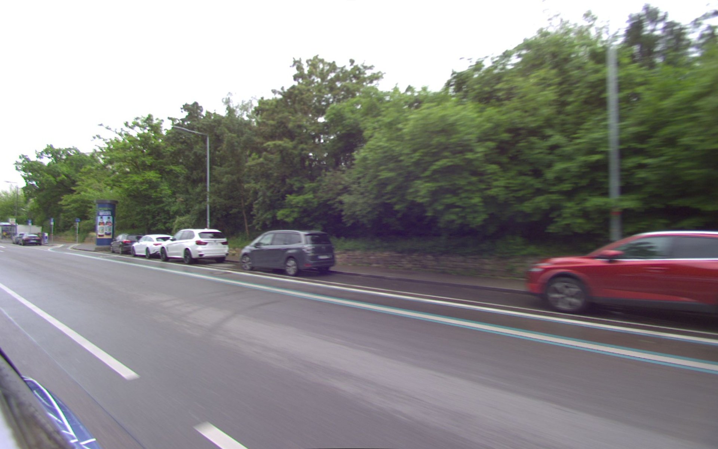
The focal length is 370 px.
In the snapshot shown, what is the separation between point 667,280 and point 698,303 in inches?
19.9

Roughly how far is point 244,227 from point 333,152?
1163 cm

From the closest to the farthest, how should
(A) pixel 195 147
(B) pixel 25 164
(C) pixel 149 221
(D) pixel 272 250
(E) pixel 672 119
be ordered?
(E) pixel 672 119 < (D) pixel 272 250 < (A) pixel 195 147 < (C) pixel 149 221 < (B) pixel 25 164

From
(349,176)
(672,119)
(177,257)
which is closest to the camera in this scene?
(672,119)

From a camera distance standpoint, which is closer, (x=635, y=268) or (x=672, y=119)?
(x=635, y=268)

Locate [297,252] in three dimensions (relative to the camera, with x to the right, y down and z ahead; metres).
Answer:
(-1.99, 1.03, 13.35)

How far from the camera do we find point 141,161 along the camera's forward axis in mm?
32280

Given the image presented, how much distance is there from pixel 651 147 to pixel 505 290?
18.2 ft

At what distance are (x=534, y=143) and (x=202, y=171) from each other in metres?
22.9

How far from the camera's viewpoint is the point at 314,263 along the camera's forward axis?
13.3 m

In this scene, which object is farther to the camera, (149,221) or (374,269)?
(149,221)

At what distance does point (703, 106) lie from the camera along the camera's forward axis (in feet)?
27.4

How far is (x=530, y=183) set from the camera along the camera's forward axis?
37.5ft

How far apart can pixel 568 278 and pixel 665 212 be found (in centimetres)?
467

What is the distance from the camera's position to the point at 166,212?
32.8m

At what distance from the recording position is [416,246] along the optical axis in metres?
14.7

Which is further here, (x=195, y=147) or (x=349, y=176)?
(x=195, y=147)

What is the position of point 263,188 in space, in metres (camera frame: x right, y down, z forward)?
(-4.91, -1.84, 20.38)

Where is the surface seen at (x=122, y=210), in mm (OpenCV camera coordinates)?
(-23266, -1253, 37510)

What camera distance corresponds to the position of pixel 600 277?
703 centimetres

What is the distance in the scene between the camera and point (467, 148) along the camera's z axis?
11055 mm

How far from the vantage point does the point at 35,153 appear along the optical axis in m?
63.4

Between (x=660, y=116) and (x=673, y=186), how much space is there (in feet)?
6.20
